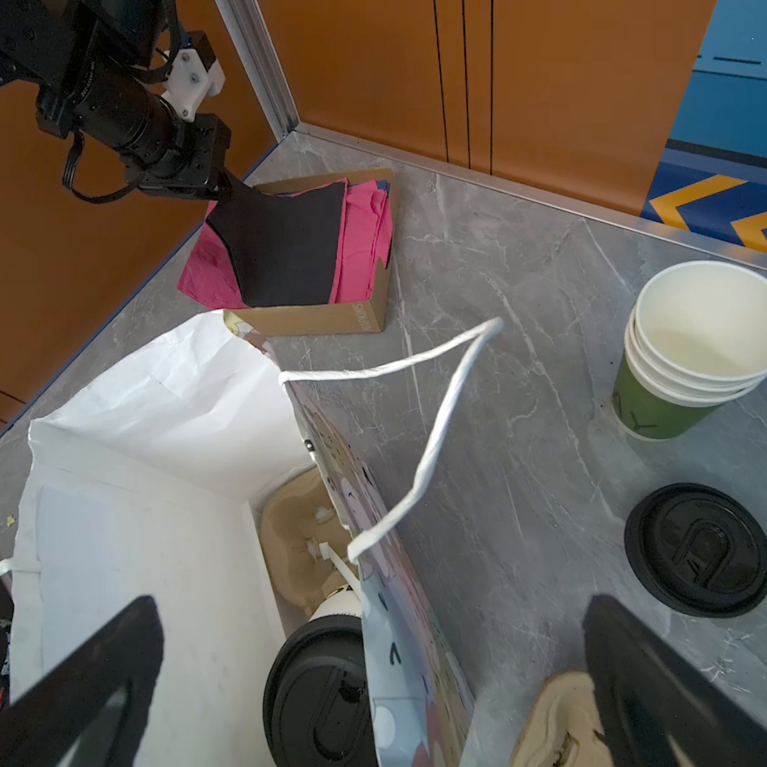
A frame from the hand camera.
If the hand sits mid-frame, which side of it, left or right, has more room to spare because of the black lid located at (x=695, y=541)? left
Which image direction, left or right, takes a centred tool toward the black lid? right
